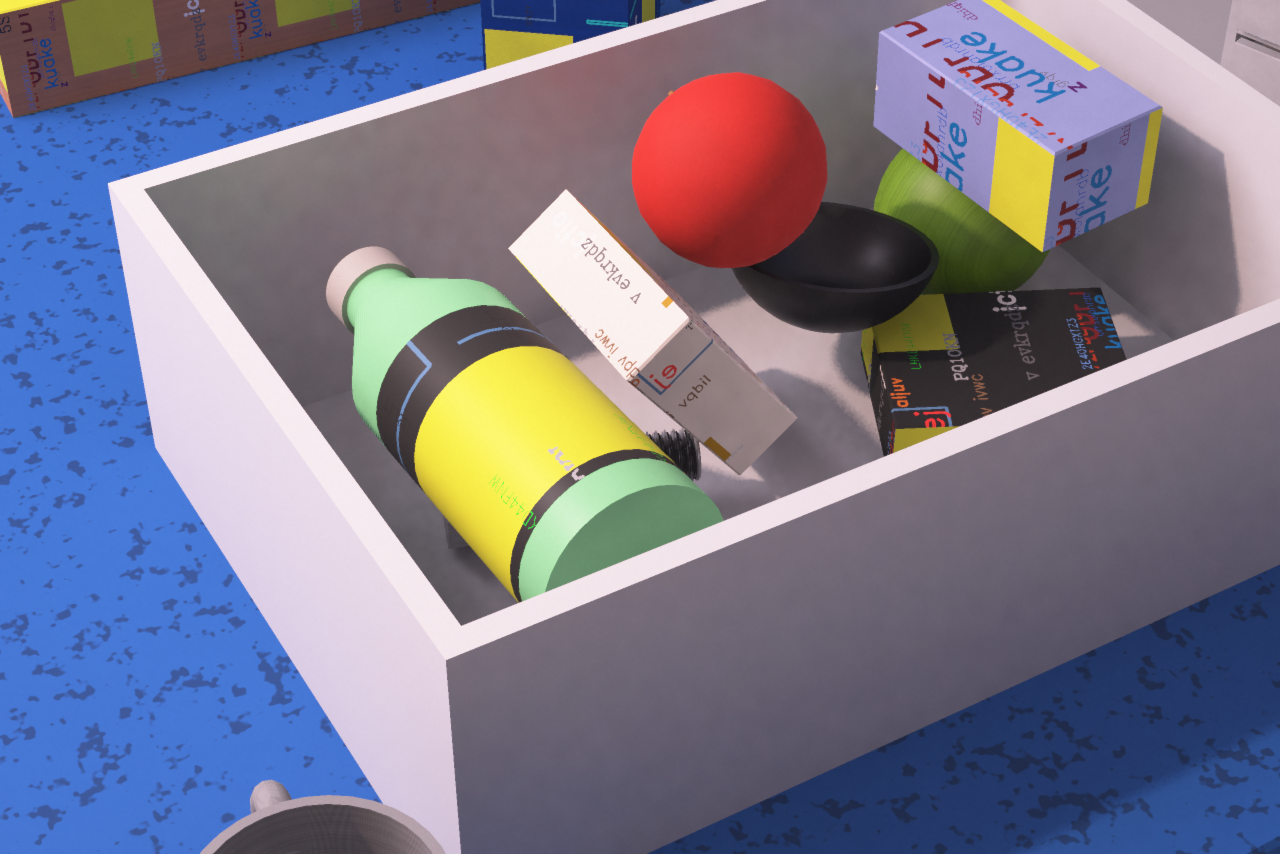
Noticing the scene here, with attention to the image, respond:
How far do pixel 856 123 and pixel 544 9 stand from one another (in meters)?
0.150

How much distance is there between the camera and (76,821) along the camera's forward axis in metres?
0.740

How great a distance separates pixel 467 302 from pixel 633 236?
0.182 m

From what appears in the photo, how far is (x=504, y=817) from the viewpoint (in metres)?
0.682

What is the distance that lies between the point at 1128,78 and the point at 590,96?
0.206m

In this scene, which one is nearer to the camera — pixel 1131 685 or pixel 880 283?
pixel 1131 685

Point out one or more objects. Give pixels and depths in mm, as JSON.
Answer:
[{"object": "bowl", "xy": [845, 263], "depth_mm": 903}]

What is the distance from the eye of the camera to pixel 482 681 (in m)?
0.641

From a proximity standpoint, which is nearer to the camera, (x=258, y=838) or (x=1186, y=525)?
(x=258, y=838)

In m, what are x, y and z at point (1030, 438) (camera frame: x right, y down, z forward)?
(0.118, 0.003, 0.707)

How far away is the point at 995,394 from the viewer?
33.48 inches

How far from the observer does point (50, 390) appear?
2.962 ft

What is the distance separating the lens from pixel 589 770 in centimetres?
69.0

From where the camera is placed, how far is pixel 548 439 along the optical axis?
27.49 inches

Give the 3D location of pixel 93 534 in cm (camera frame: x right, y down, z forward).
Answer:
(-19.7, 3.9, 84.1)

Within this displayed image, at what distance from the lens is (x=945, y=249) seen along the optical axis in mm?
895

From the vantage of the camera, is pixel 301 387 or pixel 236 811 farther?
pixel 301 387

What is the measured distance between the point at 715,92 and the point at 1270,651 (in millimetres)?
271
